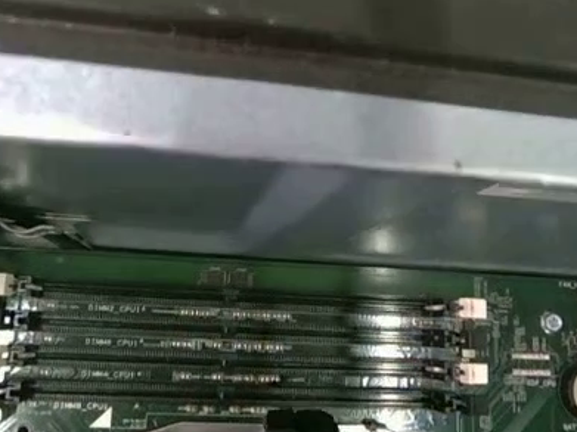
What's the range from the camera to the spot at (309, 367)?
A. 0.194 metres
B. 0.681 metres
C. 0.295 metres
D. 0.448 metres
A. 0.194 metres

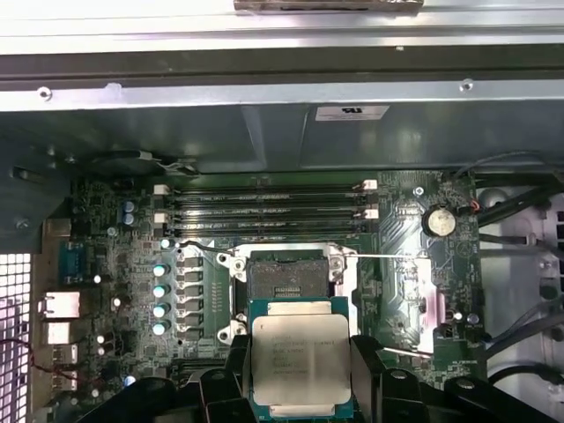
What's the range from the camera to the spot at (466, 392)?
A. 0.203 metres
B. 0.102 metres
B. 0.102 metres

